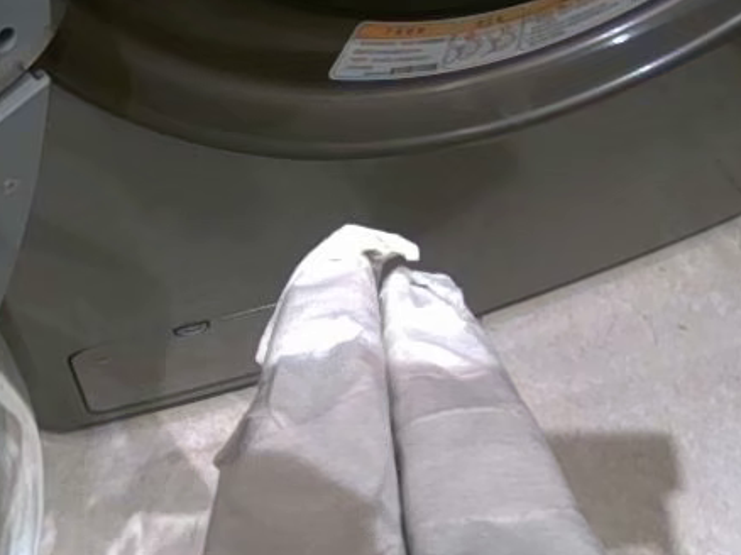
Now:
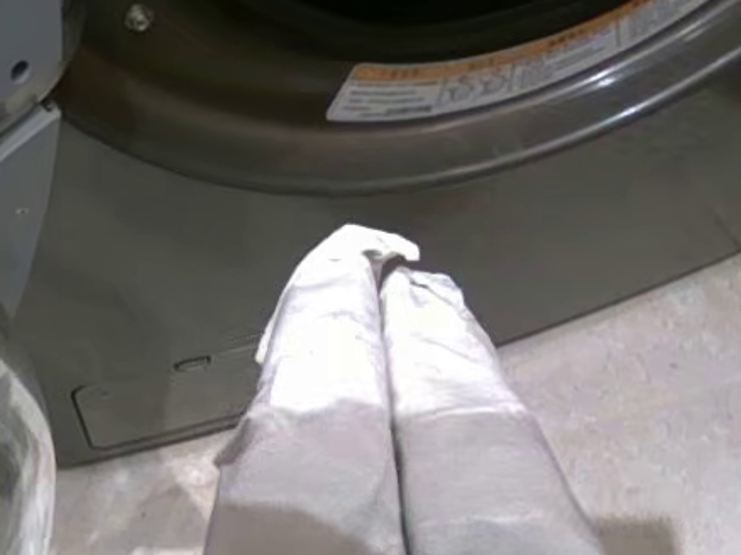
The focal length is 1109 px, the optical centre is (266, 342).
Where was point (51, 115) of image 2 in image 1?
[40, 83]
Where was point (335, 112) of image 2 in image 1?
[338, 71]
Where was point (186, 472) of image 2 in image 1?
[186, 436]
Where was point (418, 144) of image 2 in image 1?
[424, 104]
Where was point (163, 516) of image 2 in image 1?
[162, 481]
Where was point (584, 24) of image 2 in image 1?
out of view
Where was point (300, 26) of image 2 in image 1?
out of view
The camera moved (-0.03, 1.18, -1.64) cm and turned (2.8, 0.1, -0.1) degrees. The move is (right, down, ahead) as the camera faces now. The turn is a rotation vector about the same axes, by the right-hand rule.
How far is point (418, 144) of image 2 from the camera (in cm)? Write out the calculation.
Match in image 1: (424, 104)
Lens distortion: small
With the camera's turn undone = (424, 104) rotated by (-2.8, -0.1, 0.1) degrees = (421, 160)
Shift in y = 160 − 144 = 16 px
Pixels from centre = 160 − 342 = -182 px
Depth = (focal length × move down − pixels from centre × move ahead) / shift = (1109 × 1.18 − (-182) × (-1.64)) / 16 = (1308.62 − 298.48) / 16 = 1010.14 / 16 = 63.1 cm
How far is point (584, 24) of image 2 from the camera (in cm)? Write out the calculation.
Match in image 1: out of view, so can't triangulate
Depth by eye ≈ 62.7 cm
